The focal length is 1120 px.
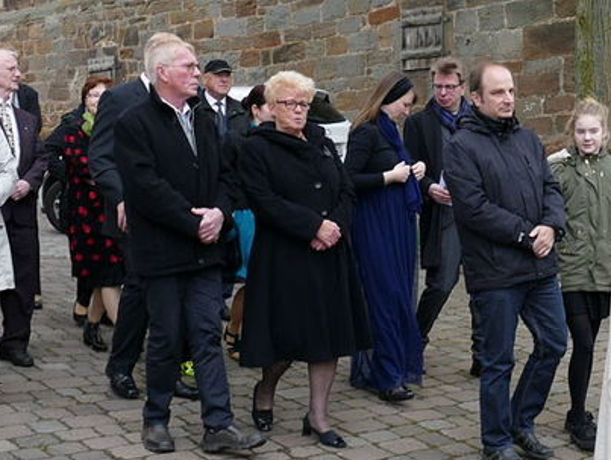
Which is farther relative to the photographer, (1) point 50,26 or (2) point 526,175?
(1) point 50,26

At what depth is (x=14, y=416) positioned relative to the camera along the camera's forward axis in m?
6.39

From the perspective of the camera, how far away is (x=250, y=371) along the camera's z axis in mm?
7619

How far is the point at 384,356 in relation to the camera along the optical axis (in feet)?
22.1

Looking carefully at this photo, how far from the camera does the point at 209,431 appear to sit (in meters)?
5.73

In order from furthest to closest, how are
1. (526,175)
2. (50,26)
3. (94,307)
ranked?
1. (50,26)
2. (94,307)
3. (526,175)

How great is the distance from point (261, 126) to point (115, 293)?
2452mm

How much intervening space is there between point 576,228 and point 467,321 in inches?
139

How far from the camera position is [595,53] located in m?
9.98

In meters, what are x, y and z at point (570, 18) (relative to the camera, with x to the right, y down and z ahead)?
(2.82, -2.25, 11.80)

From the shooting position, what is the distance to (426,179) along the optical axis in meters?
7.19

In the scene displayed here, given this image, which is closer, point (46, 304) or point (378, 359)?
point (378, 359)

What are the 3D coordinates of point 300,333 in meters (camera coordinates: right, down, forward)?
(-0.02, 0.53, 5.76)

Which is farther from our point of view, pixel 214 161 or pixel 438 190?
pixel 438 190

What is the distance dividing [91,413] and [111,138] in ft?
5.50

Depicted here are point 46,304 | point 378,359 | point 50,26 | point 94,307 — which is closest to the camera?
point 378,359

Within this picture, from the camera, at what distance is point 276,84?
5.80 metres

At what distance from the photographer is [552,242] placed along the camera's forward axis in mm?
5442

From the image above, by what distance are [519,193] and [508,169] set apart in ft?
0.43

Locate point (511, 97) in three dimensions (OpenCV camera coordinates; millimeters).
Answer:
(1016, -653, 5488)

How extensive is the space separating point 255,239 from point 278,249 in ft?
0.45

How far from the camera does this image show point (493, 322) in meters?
5.42

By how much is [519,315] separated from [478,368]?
1863 millimetres
